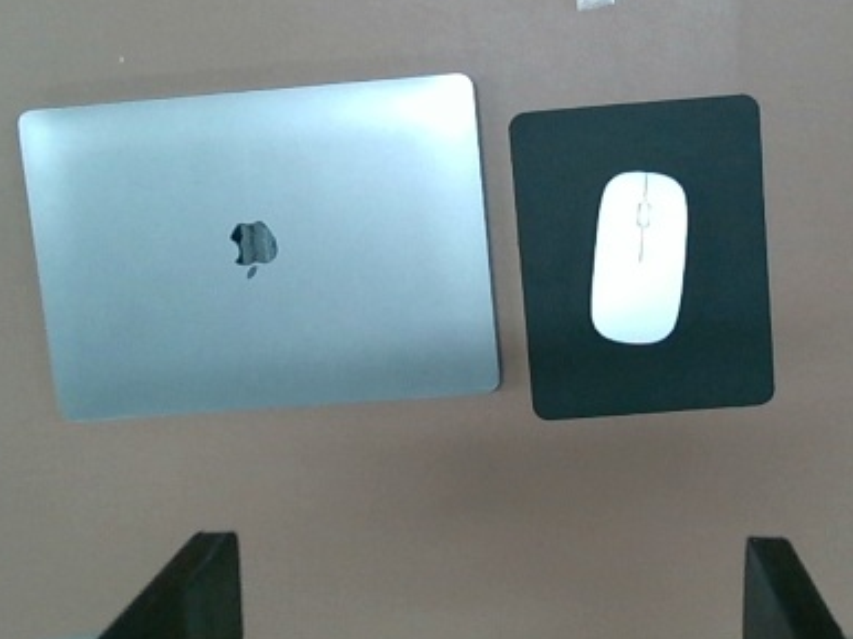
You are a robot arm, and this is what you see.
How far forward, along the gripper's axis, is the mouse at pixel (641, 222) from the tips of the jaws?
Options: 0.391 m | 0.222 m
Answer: 0.391 m
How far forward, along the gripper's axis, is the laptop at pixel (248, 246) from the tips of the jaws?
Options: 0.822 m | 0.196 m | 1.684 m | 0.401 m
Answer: 0.401 m
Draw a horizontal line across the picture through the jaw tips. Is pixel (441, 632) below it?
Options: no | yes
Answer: yes
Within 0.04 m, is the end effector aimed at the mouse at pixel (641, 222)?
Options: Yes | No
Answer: No
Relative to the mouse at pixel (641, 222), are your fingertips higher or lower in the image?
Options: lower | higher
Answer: lower
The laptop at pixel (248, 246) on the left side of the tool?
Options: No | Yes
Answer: Yes
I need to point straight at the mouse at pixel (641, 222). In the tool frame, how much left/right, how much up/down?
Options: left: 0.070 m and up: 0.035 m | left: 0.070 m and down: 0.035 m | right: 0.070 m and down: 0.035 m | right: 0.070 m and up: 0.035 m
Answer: right: 0.070 m and up: 0.035 m
